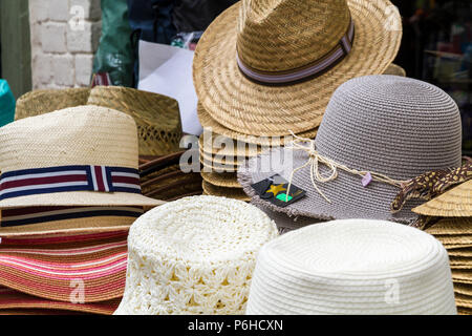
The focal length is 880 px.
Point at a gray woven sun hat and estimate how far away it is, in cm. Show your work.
Pixel: (366, 145)
Edge pixels: (253, 202), (456, 107)
Size in pixels = √((456 - 253)² + (202 - 107)²) = 224 px
Physical size ≈ 28.0 cm
Distance = focal length × physical size / size in pixels = 880 × 28.0 / 224 = 110.0 cm
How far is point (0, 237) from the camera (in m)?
1.18
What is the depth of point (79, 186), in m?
1.21
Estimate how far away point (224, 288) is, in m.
0.92
